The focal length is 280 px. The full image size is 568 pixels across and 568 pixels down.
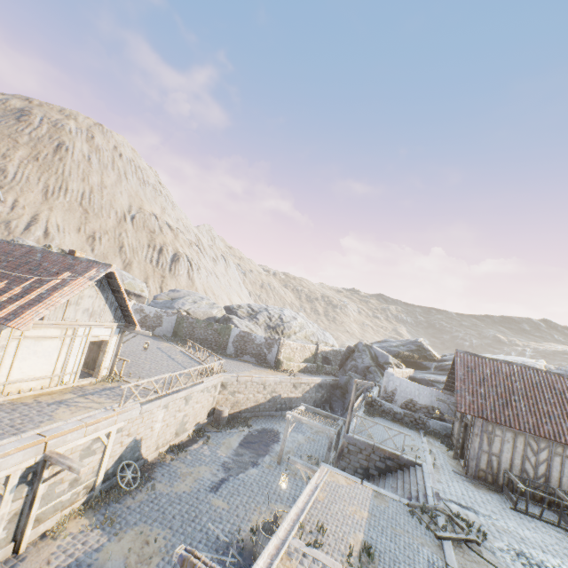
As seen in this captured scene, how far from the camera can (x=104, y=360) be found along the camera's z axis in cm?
1507

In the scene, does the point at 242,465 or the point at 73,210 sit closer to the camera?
the point at 242,465

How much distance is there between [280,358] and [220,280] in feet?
174

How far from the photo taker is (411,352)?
36.1 metres

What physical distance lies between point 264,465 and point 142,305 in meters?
23.7

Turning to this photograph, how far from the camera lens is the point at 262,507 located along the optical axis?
43.6 ft

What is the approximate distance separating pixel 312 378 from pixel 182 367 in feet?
43.4

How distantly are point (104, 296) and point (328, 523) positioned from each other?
1345cm

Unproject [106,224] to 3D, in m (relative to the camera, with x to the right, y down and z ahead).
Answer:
(-36.96, -12.32, 59.28)

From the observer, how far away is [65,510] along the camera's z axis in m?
10.2

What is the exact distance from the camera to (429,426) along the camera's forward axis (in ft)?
65.1

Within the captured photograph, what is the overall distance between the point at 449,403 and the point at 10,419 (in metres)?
20.4

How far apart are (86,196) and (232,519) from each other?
226ft

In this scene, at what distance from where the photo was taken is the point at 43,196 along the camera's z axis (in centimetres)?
5322

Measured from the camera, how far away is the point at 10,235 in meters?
42.9

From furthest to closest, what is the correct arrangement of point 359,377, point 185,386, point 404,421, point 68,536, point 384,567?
point 359,377 > point 404,421 > point 185,386 > point 68,536 > point 384,567

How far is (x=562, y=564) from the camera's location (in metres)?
9.04

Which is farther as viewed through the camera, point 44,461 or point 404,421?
point 404,421

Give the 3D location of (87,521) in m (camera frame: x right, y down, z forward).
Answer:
(-7.17, 8.65, 10.35)

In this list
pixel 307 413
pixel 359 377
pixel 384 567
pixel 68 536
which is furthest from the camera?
pixel 359 377

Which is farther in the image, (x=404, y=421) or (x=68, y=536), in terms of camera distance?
(x=404, y=421)

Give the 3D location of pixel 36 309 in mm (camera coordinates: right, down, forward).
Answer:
(-9458, 968, 10867)

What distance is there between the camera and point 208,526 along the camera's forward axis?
11406 millimetres
